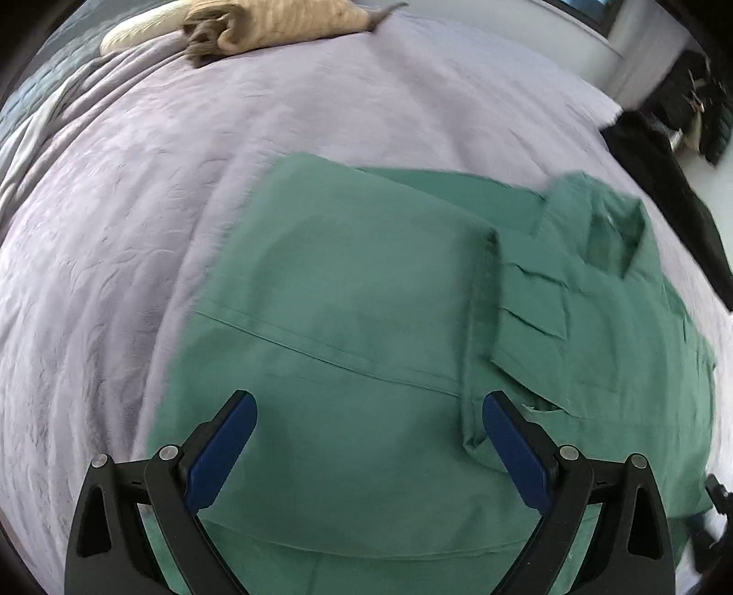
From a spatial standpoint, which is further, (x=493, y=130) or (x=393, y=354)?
(x=493, y=130)

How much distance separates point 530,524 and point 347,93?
13.73 inches

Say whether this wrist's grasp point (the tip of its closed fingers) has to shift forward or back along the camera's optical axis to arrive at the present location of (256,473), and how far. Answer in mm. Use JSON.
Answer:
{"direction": "back", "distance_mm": 32}

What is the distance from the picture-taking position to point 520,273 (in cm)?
13.5

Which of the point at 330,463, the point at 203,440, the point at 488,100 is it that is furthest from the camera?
the point at 488,100

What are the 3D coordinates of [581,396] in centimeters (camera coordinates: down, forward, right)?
(4.9, 12.3, 12.4)

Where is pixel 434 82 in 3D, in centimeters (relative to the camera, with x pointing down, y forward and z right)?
(-25.0, 22.8, 7.4)

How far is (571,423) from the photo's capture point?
0.119 meters

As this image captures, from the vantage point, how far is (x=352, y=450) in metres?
0.108

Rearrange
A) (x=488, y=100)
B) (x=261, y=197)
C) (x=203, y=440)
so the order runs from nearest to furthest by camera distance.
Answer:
(x=203, y=440), (x=261, y=197), (x=488, y=100)

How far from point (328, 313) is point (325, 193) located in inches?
2.81

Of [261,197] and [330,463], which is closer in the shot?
[330,463]

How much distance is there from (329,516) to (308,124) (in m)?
0.246

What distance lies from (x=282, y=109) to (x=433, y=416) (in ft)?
0.833

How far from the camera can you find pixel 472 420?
118 millimetres

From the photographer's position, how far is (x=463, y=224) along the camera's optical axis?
0.487 ft

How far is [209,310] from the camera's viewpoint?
120 millimetres

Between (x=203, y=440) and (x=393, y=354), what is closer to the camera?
(x=203, y=440)

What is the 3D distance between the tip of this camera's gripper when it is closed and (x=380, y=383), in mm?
12

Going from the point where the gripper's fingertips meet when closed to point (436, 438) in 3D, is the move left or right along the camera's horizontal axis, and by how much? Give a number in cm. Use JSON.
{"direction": "right", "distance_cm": 3.1}

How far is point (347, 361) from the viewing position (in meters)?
0.121

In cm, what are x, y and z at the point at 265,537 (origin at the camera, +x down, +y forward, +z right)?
(10.0, 8.9, -4.5)

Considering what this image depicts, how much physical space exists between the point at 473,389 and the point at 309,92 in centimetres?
27.6

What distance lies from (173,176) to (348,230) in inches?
6.06

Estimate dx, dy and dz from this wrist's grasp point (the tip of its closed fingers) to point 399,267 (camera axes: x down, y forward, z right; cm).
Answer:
(-5.6, 0.5, 1.6)

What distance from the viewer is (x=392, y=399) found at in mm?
119

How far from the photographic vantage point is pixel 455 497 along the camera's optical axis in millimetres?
107
